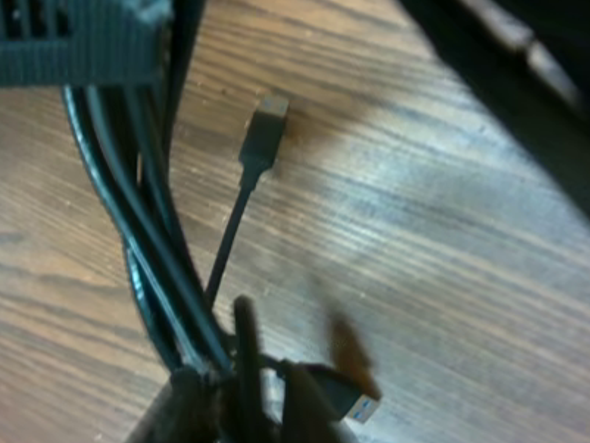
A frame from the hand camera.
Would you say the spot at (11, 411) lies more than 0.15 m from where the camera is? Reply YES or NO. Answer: YES
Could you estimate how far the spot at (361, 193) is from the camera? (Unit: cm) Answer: approx. 20.2 cm
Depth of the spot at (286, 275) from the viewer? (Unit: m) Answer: approx. 0.213 m
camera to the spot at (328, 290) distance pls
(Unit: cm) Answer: approx. 20.7 cm
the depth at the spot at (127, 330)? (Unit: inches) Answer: approx. 9.4 in
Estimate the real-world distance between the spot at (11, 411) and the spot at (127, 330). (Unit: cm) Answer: approx. 9.9 cm
